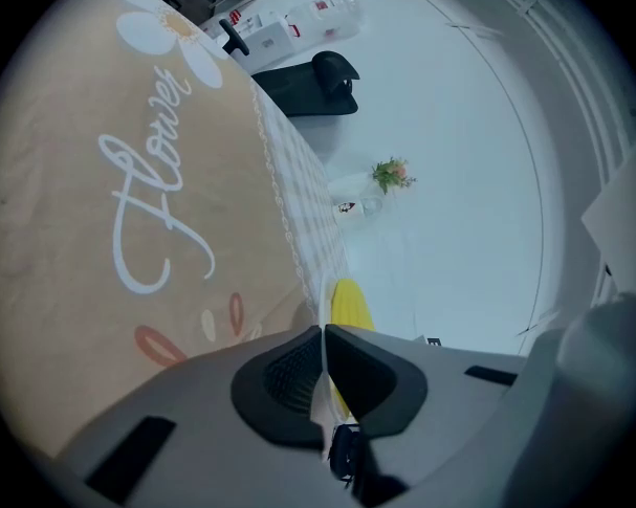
The direct distance between the surface at <301, 249> and the surface at <310, 104> works out to 76.2 cm.
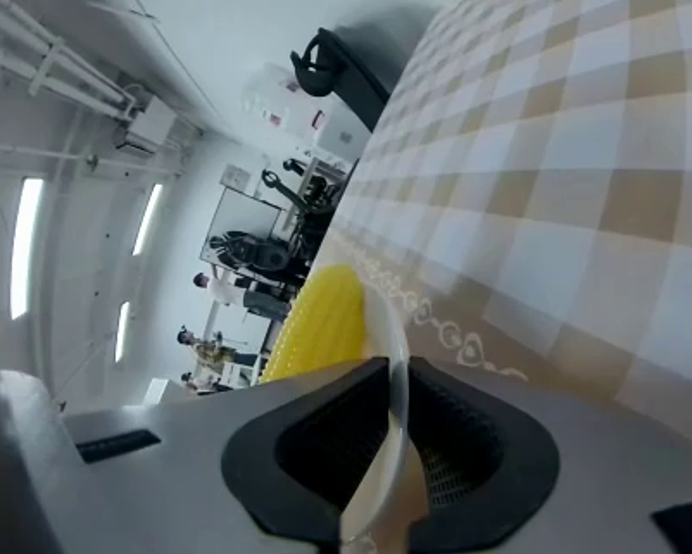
The direct distance between the surface at <302, 239> and the corn at <314, 318> works out to 279.2 cm.
